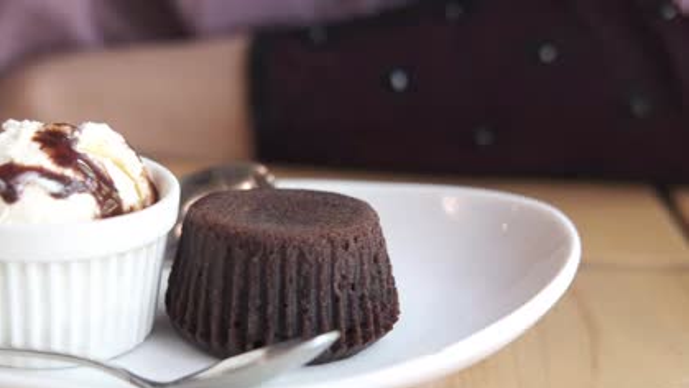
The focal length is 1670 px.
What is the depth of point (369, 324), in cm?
54.2
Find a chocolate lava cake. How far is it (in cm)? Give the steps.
Pixel: (282, 272)
Edges: (173, 272), (390, 272)
Span in pixels = 390 - 173 = 217 px
Physical span: about 7.0 cm
Distance = focal length * physical span / span in pixels = 1670 * 7.0 / 217 = 53.9 cm
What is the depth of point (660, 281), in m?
0.635
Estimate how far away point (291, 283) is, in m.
0.530
